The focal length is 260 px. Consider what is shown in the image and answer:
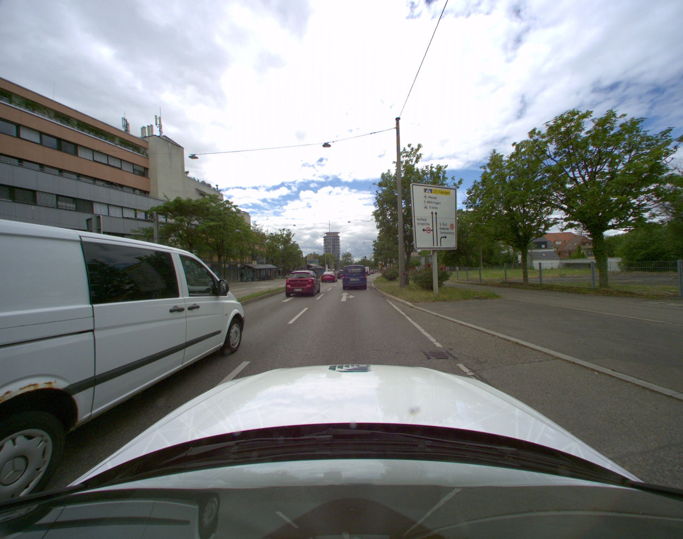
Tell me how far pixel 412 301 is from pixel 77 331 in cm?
972

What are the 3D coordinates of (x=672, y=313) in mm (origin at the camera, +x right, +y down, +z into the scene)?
(7693, 1065, 6018)

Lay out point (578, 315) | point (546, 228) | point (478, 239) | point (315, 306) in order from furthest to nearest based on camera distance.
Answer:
point (478, 239) > point (546, 228) > point (315, 306) > point (578, 315)

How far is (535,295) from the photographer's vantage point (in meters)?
10.5

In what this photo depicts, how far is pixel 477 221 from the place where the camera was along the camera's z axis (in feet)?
52.5

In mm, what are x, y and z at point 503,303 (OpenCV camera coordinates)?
(5450, 1225, 8862)

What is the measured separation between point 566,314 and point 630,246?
39.0 m

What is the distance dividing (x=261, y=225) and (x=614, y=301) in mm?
61855

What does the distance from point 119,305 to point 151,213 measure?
1140 inches

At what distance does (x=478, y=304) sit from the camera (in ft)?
29.6

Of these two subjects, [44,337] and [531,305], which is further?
[531,305]

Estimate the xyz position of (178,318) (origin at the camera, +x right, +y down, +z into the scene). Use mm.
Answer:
(-2061, 613, 3133)

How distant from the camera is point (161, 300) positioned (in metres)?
2.90

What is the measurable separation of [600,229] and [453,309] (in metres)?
8.27

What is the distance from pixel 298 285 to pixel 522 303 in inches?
402

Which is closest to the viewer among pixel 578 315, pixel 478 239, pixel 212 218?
pixel 578 315

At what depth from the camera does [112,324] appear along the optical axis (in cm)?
225

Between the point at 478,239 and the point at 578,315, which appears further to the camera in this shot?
the point at 478,239

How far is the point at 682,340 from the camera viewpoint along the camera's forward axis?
14.0ft

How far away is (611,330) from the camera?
16.3ft

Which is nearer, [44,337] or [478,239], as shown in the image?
[44,337]

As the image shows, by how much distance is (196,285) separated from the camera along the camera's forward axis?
3.81 meters

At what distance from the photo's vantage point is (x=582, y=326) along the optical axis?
5452 mm
